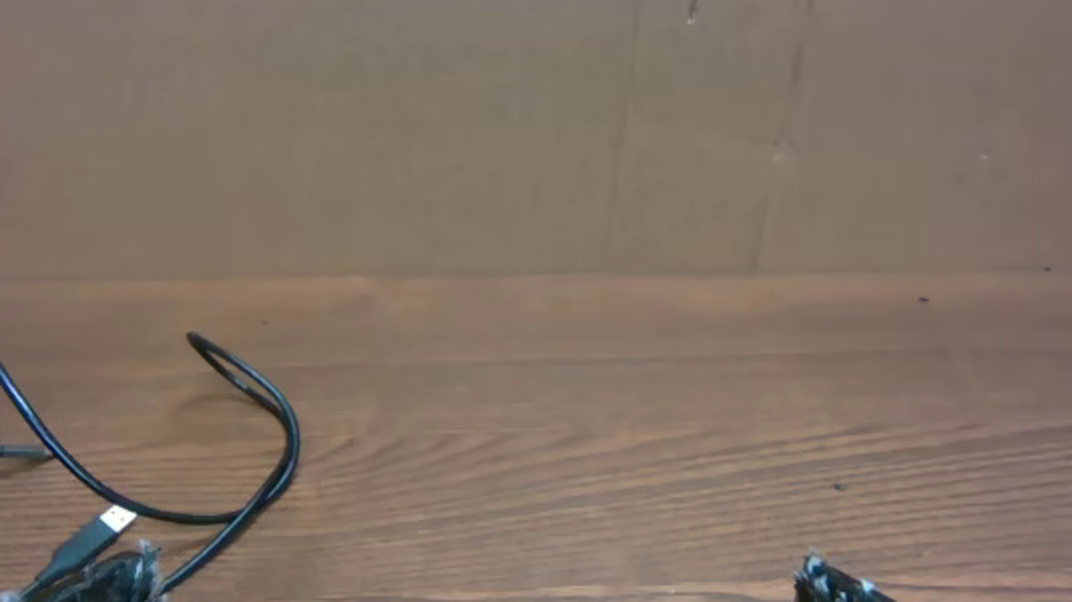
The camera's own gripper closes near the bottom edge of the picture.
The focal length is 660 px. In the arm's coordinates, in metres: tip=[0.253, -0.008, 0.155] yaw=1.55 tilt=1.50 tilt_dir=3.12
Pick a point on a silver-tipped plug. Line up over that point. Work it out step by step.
Silver-tipped plug: at (115, 520)
Spot straight below the gripper: below the picture
Error right in the picture ≈ -0.184 m
Error up in the picture ≈ 0.177 m
Picture right, in the arm's axes = (cos(yaw), sin(yaw)) = (cos(1.55), sin(1.55)) = (0.021, 1.000)
Picture up, in the arm's axes = (-sin(yaw), cos(yaw)) = (-1.000, 0.021)
Move = error right × picture right + error up × picture up = -0.184 × (0.021, 1.000) + 0.177 × (-1.000, 0.021) = (-0.181, -0.180) m
New position = tip + move = (0.253, -0.008) + (-0.181, -0.180) = (0.072, -0.188) m
Distance to move = √((-0.181)² + (-0.180)²) = 0.255 m
Lined up already (within 0.02 m)? 0.255 ≥ 0.02, so no
